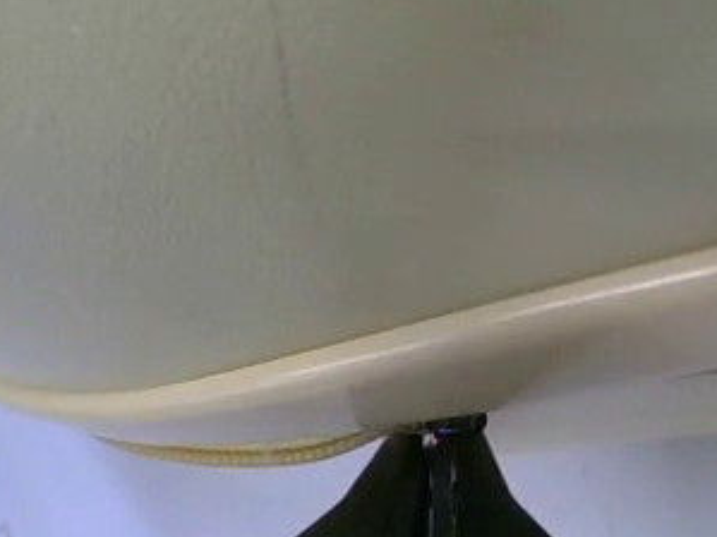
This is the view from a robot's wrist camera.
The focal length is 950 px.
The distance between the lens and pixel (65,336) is 11.2 cm.
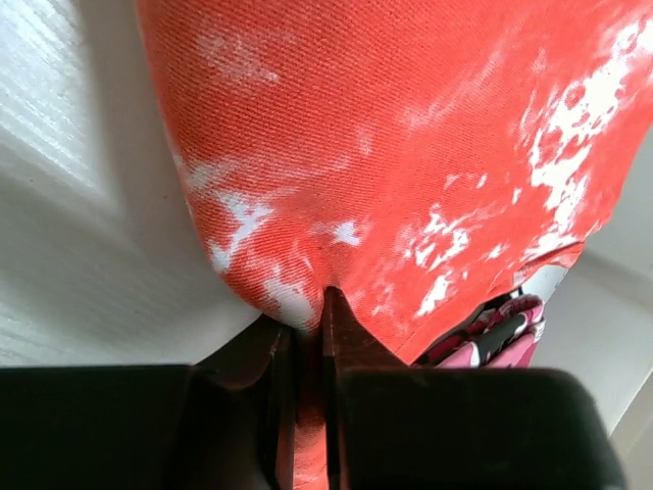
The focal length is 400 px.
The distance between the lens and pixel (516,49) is 12.1 cm.
